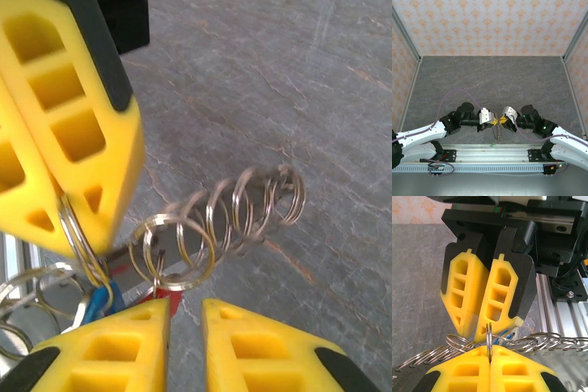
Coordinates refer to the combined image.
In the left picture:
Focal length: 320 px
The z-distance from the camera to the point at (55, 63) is 7 centimetres.
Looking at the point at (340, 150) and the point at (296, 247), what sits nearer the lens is the point at (296, 247).
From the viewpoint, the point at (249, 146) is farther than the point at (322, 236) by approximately 6 centimetres.
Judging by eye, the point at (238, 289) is 24 centimetres from the camera.
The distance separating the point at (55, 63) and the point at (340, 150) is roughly 30 centimetres.
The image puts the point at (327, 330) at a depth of 22 centimetres.
